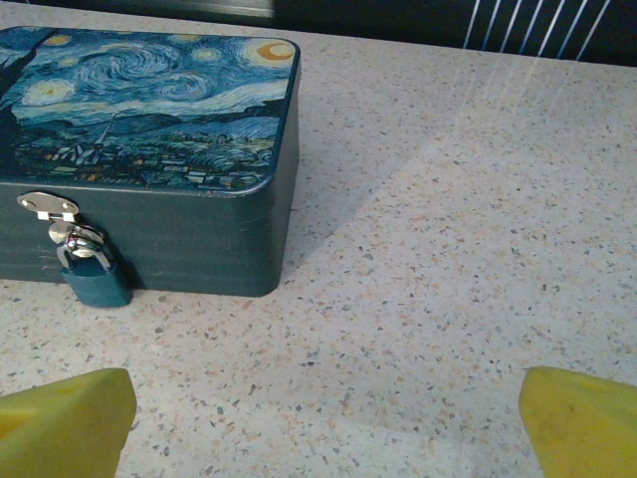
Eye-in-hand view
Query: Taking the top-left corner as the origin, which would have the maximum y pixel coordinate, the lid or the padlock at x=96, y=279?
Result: the padlock
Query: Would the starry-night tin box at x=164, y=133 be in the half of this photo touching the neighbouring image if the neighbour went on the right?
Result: no
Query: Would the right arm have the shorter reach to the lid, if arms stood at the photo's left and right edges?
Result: no
